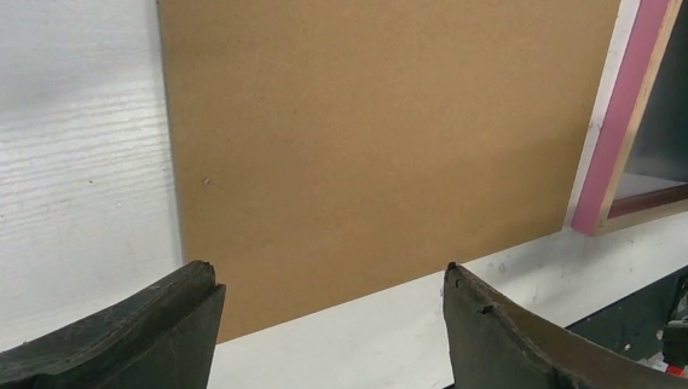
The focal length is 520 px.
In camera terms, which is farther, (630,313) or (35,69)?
(630,313)

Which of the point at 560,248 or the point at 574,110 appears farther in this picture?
the point at 560,248

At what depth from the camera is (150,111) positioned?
0.734ft

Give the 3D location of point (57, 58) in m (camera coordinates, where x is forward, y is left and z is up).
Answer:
(0.198, 0.108, 0.051)

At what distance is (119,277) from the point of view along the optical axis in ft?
0.802

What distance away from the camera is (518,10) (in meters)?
0.310

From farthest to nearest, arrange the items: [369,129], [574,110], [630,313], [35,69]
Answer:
[630,313] > [574,110] > [369,129] > [35,69]

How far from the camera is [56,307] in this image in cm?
23.4

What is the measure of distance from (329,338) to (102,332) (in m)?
0.259

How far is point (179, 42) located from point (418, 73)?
130mm

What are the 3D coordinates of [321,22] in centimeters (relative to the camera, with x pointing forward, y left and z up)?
(24.7, 1.1, 8.0)

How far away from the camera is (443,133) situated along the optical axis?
0.316m

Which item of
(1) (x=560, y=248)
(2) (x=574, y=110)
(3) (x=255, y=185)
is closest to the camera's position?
(3) (x=255, y=185)

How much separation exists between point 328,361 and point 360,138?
0.157m

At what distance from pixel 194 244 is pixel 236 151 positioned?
0.168 ft

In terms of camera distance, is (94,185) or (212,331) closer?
(212,331)

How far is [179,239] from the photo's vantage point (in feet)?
0.832

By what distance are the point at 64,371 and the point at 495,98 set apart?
0.301m

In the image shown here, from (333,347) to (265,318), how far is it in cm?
6.5

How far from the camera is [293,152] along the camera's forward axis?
0.266 metres

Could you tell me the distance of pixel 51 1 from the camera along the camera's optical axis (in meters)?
0.190

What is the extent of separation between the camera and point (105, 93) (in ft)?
0.694

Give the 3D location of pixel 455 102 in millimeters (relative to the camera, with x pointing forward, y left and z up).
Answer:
(312, -66, 54)
